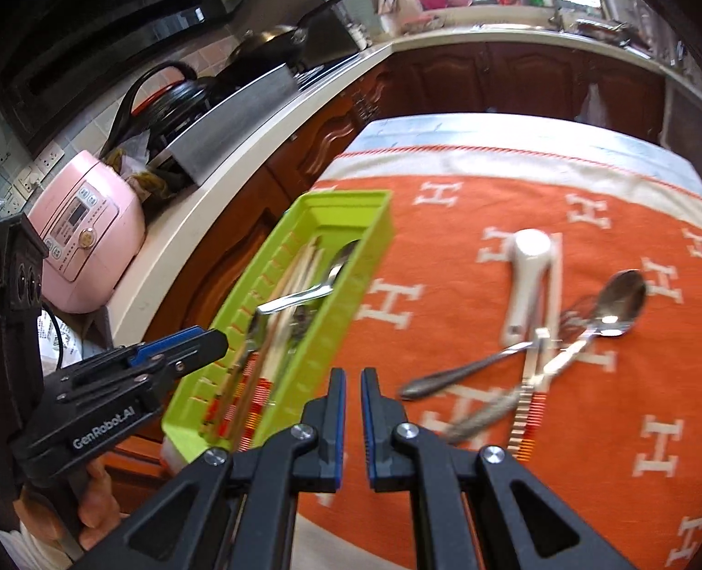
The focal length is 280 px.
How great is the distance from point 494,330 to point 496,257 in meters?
0.072

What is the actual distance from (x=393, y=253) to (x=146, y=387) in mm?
236

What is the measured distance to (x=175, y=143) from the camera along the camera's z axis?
1.058ft

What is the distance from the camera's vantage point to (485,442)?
0.483ft

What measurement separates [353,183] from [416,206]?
11.5cm

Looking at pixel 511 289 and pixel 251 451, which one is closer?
pixel 251 451

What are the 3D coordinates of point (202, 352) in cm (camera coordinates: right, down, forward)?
(-8.6, 3.8, 14.4)

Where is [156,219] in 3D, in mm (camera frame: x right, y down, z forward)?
(-357, -127, 419)

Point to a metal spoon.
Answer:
(619, 303)

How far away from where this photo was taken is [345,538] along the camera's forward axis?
0.448 feet

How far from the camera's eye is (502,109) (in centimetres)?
80.3

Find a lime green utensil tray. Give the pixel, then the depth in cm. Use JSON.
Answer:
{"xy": [374, 244], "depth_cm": 24.9}

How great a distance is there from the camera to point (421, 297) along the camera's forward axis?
0.761 ft

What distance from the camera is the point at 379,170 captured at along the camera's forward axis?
14.63 inches

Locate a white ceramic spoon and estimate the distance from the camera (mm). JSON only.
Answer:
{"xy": [528, 280], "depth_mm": 188}

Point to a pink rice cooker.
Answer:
[84,234]

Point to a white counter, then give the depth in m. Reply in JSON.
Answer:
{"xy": [222, 183], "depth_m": 0.358}

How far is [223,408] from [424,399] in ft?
0.613

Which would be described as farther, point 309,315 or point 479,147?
point 479,147

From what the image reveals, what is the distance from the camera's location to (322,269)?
29.5cm

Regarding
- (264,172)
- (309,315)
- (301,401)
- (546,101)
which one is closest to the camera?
(301,401)

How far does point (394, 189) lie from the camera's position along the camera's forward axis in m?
0.333
